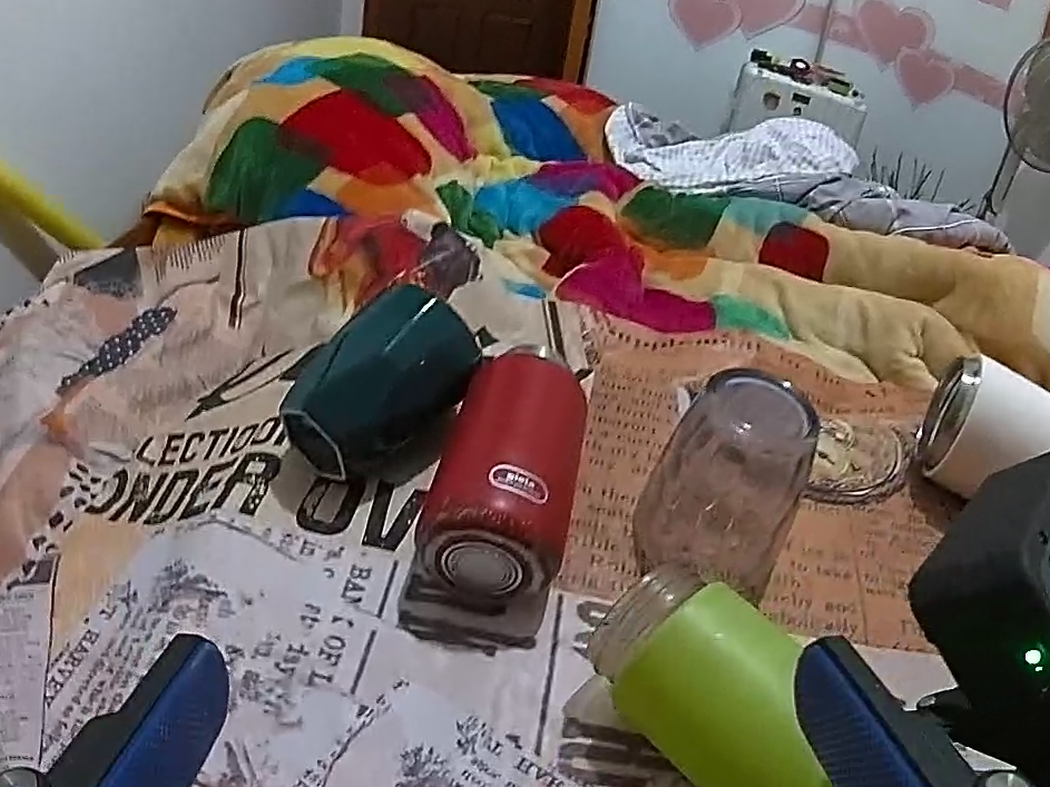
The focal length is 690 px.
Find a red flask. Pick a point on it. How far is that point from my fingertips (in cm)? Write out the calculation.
Where the fingertips would meet: at (508, 628), depth: about 13.1 cm
Red flask: at (493, 528), depth: about 25.0 cm
Forward = object depth - fingertip depth = 25.0 - 13.1 = 11.9 cm
Right of the fingertips: about -0.5 cm
Down from the fingertips: about -0.6 cm
Distance = sqrt(forward^2 + right^2 + down^2) = sqrt(11.9^2 + (-0.5)^2 + (-0.6)^2) = 11.9 cm
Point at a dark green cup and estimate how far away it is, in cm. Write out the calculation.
Pixel: (400, 362)
Edges: (304, 456), (454, 311)
Size in pixels = sqrt((454 - 304)^2 + (456 - 311)^2) = 209 px
True size: about 10.0 cm
Depth = focal length * true size / size in pixels = 690 * 10.0 / 209 = 33.0 cm
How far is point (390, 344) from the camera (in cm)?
31.1
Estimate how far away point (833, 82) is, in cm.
157.9
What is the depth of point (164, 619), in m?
0.26
